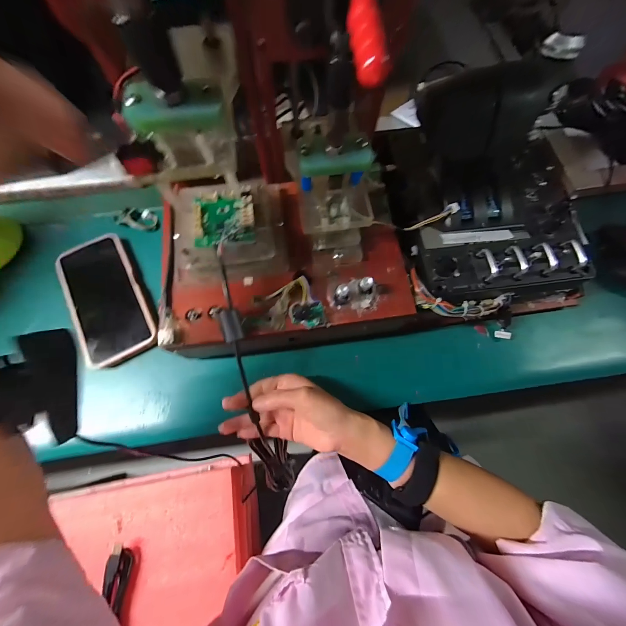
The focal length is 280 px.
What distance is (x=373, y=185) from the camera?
0.312 metres

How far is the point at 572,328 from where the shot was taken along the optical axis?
362 mm

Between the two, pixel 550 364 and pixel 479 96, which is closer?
pixel 479 96

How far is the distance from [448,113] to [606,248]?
0.287m

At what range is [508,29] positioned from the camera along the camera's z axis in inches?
20.83

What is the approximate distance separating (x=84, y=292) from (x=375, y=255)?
48.5cm

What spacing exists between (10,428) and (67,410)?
0.026 meters

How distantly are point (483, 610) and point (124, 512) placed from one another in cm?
48.3

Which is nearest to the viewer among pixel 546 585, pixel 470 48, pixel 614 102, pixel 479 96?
pixel 546 585

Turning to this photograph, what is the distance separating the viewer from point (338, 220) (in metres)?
0.268

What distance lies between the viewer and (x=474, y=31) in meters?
0.509

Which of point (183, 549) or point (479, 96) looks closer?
point (479, 96)

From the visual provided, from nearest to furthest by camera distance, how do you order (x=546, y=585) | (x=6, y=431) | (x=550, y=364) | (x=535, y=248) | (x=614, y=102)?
(x=6, y=431)
(x=546, y=585)
(x=535, y=248)
(x=550, y=364)
(x=614, y=102)

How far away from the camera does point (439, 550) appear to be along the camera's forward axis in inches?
8.72

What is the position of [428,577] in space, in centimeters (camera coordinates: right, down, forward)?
(8.3, 18.9, 20.1)

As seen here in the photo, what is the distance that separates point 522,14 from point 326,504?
0.911 m

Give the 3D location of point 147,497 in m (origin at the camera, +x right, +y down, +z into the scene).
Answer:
(-0.257, 0.285, 0.435)

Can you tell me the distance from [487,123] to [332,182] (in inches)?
6.79

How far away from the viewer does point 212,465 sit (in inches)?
20.91

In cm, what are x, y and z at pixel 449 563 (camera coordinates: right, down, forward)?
(10.1, 18.6, 20.8)

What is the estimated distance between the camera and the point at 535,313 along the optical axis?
1.143ft

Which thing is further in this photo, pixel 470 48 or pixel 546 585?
pixel 470 48

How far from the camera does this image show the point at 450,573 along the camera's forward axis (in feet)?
0.658
